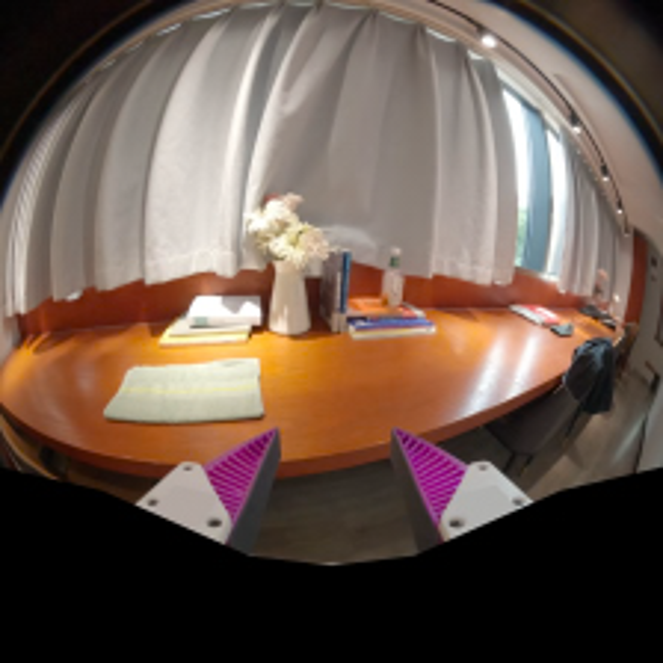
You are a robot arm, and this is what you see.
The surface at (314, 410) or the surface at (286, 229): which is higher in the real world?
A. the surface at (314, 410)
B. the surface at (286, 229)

B. the surface at (286, 229)

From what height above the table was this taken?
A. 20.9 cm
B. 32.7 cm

B. 32.7 cm

